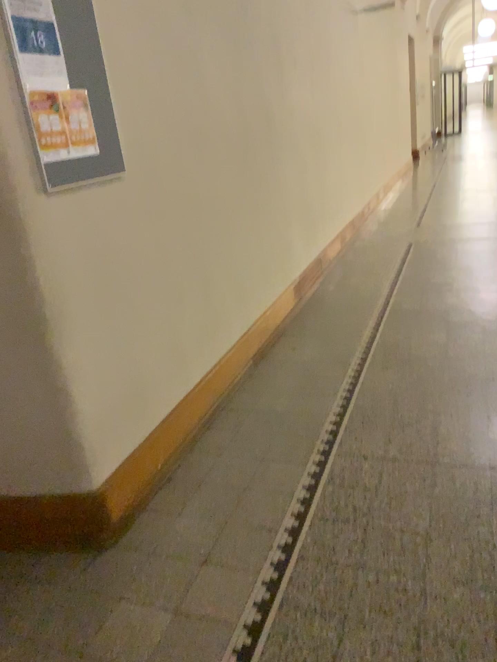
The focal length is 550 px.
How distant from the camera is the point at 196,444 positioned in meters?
2.59

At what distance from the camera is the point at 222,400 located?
2.97m

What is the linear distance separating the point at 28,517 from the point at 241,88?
2.51 metres

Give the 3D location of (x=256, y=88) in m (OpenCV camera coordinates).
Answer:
(0.06, -1.47, 3.41)

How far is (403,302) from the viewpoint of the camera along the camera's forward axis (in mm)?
4137

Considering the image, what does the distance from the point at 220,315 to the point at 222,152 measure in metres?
0.88

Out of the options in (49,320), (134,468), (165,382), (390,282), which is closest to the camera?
(49,320)

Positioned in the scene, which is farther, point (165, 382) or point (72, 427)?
point (165, 382)

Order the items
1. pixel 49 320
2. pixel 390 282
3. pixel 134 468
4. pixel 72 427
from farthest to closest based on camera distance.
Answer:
pixel 390 282 → pixel 134 468 → pixel 72 427 → pixel 49 320

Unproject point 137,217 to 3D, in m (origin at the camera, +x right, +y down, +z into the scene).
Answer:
(-0.44, -0.42, 2.17)

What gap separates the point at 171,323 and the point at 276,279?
1.56 metres

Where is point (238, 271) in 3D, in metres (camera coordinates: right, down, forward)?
(-0.05, -0.31, 3.20)

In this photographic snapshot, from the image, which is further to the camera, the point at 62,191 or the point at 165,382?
the point at 165,382

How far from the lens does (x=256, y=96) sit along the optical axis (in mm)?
3414

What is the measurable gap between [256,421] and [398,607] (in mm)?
1259

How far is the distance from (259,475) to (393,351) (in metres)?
1.41

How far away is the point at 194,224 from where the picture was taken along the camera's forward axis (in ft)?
8.71

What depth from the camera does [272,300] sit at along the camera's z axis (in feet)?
12.3

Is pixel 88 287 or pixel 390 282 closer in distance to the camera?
pixel 88 287

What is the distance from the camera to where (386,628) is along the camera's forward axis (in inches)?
60.6

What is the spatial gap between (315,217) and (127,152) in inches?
117

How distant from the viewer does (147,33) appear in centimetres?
221

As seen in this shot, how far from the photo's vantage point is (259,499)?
84.6 inches
